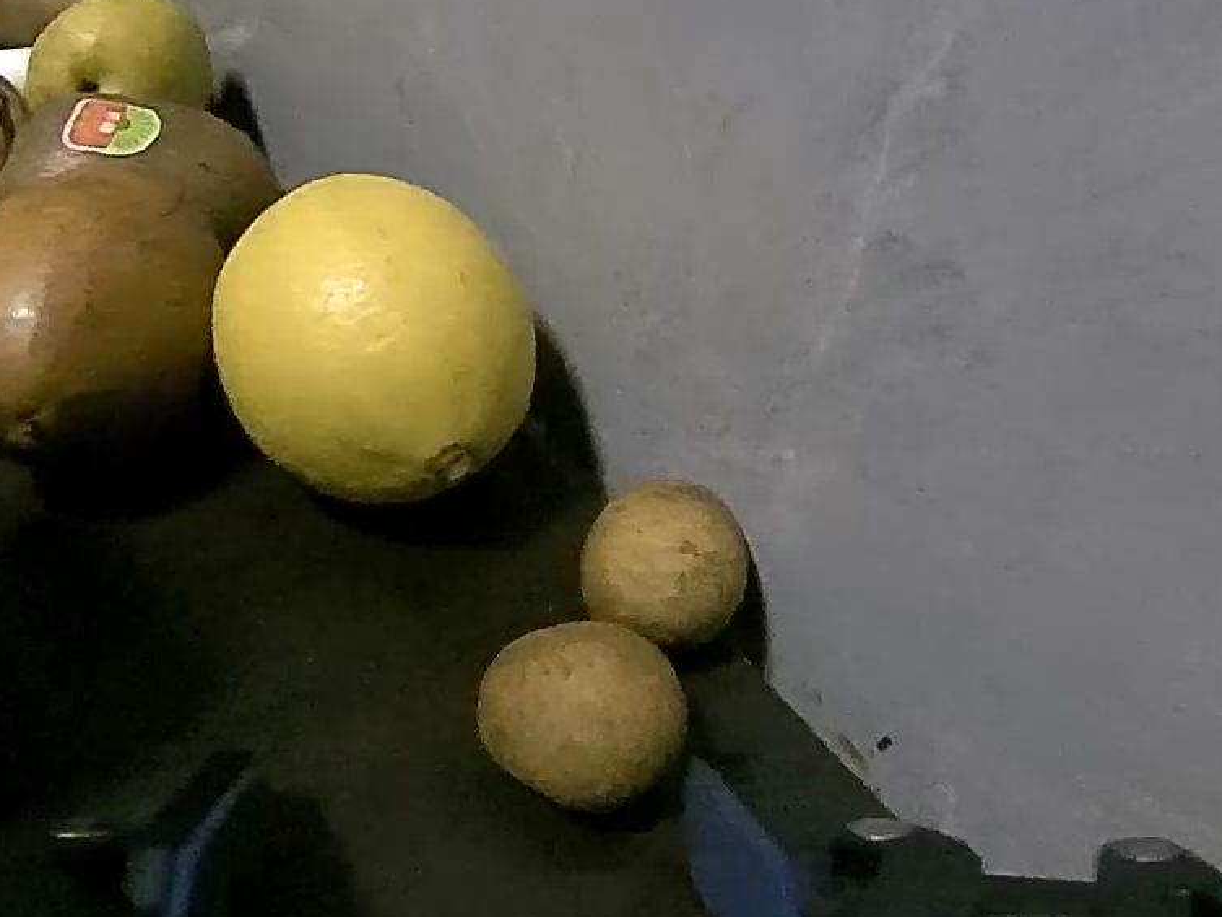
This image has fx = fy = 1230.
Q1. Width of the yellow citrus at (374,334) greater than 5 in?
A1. Nope.

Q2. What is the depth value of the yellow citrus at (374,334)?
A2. Close to 7.5 in.

